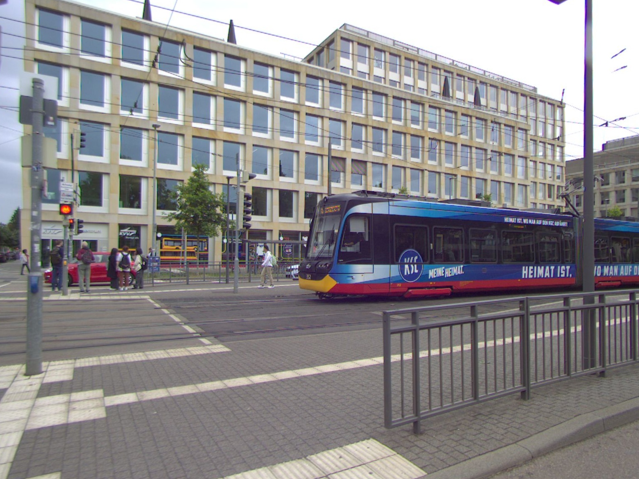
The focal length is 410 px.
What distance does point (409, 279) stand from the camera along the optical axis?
13607 mm

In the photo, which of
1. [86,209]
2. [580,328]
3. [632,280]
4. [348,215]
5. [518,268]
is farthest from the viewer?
[86,209]

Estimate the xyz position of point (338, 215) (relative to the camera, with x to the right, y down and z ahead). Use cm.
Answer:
(62, -74, 1339)

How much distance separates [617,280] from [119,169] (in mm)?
33139

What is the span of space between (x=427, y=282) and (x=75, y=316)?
10.4 meters

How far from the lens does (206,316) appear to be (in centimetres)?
951

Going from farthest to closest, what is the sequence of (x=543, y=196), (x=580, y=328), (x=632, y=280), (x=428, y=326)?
(x=543, y=196)
(x=632, y=280)
(x=428, y=326)
(x=580, y=328)

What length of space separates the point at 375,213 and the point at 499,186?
47.7m

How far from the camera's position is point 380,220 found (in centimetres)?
1322

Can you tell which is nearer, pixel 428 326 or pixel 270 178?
pixel 428 326

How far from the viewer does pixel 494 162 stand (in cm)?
5478

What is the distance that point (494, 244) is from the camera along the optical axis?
51.9 feet

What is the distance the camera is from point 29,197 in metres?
29.3

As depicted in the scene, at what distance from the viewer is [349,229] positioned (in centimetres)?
1516

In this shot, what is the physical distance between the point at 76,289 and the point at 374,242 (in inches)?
416

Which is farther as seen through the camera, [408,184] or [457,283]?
[408,184]

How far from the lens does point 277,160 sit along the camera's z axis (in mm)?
38789

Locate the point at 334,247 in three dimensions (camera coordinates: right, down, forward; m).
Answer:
(0.48, 0.24, 12.97)

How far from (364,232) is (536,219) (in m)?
8.36

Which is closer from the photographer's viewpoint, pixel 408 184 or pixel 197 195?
pixel 197 195

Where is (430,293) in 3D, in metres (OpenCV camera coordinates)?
(3.86, 1.80, 14.33)

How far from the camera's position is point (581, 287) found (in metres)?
4.89

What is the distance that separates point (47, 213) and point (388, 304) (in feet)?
92.0
